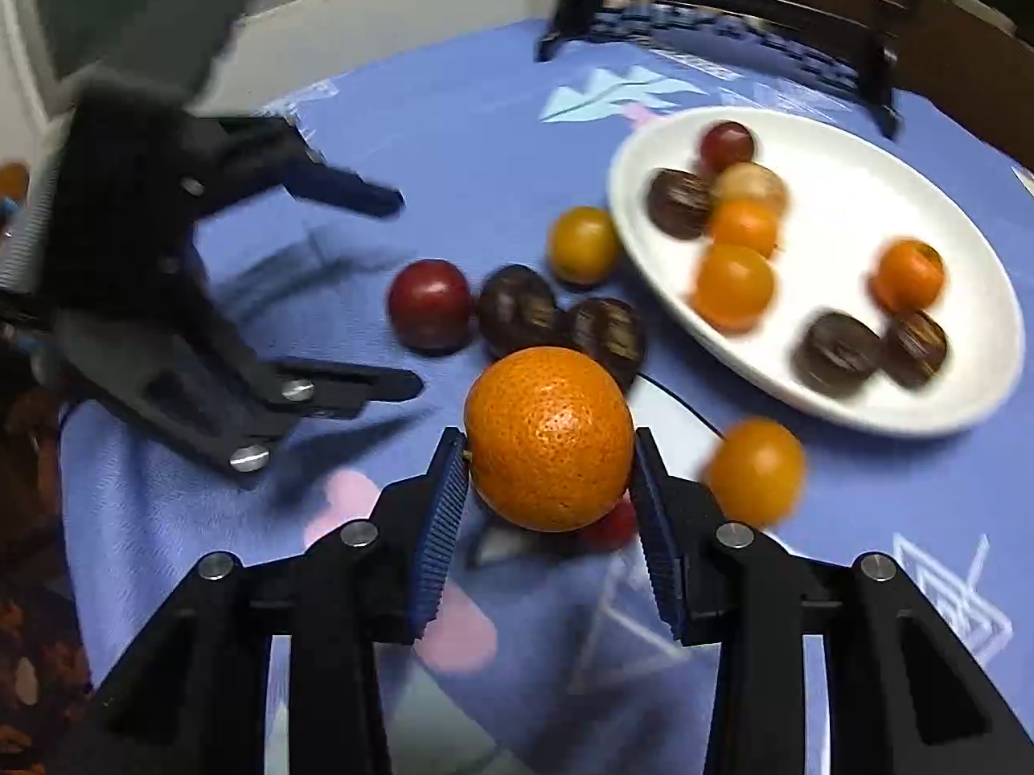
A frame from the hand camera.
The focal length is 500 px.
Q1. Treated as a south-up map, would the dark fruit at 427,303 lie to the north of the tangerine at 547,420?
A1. No

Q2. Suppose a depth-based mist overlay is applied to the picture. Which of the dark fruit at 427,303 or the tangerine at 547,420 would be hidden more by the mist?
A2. The dark fruit

